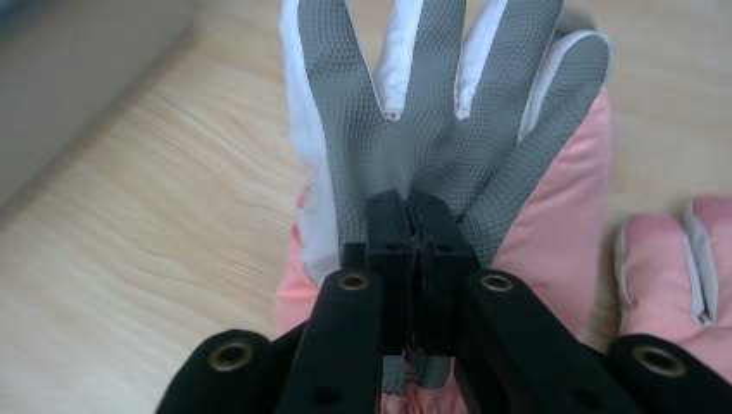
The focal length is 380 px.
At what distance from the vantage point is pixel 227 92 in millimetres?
263

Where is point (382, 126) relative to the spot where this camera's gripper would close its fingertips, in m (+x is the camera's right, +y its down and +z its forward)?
(-0.003, -0.034, 0.018)

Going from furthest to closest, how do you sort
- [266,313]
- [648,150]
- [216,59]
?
[216,59] > [648,150] > [266,313]

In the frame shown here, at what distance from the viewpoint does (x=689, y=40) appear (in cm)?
24.1

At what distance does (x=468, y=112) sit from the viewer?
13.6 cm

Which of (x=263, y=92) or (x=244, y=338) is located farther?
(x=263, y=92)

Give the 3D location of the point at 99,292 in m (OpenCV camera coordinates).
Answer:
(-0.145, 0.047, 0.202)

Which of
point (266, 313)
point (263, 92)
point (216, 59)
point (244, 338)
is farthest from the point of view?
point (216, 59)

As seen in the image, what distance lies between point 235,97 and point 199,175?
0.064m

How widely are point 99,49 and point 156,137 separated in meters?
0.060

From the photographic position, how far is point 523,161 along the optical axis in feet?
0.397

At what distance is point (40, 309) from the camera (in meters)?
0.201

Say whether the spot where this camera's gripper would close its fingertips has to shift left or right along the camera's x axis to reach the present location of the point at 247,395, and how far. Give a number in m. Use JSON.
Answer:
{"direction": "left", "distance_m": 0.025}

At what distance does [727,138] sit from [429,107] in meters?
0.191

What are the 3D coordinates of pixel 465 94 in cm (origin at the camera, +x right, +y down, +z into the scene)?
(3.7, -4.2, 13.8)

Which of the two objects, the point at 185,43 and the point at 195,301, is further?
the point at 185,43

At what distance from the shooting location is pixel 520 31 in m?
0.133

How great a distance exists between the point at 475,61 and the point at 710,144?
16.5 centimetres

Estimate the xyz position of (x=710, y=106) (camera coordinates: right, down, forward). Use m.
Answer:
(0.201, -0.058, 0.217)

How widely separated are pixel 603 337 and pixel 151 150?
276 millimetres

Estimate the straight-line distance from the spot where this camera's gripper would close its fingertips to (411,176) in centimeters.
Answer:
2.3

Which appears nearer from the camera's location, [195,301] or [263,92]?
[195,301]

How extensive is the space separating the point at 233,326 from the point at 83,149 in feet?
0.561

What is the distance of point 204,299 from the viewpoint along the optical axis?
19.4cm

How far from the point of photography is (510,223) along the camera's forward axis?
0.115m

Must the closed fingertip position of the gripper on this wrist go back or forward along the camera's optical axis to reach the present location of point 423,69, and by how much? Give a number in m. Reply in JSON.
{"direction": "forward", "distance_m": 0.026}

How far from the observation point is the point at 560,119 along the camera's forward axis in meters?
0.122
